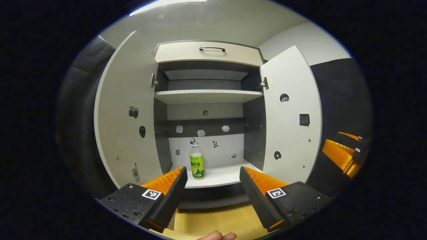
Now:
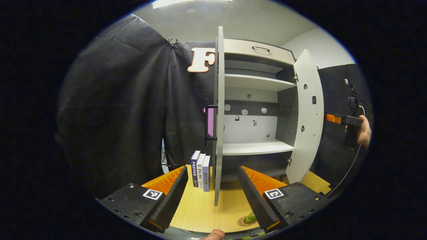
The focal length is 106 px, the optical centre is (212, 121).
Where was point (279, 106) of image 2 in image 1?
[245, 121]
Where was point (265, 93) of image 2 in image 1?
[226, 107]
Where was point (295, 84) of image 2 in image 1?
[261, 93]
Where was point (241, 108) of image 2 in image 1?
[196, 129]
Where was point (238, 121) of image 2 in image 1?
[194, 144]
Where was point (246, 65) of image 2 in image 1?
[199, 74]
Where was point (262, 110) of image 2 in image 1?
[223, 128]
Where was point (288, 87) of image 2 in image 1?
[254, 97]
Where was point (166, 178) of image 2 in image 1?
on the gripper
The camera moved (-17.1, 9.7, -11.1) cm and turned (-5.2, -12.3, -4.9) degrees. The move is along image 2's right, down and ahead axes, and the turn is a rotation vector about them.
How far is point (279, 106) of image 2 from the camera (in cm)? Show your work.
Match in image 1: (245, 121)
Lens distortion: too large to triangulate
Depth by eye: about 69.5 cm
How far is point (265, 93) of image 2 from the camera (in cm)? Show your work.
Match in image 1: (226, 107)
Lens distortion: too large to triangulate
Depth by eye: about 72.5 cm
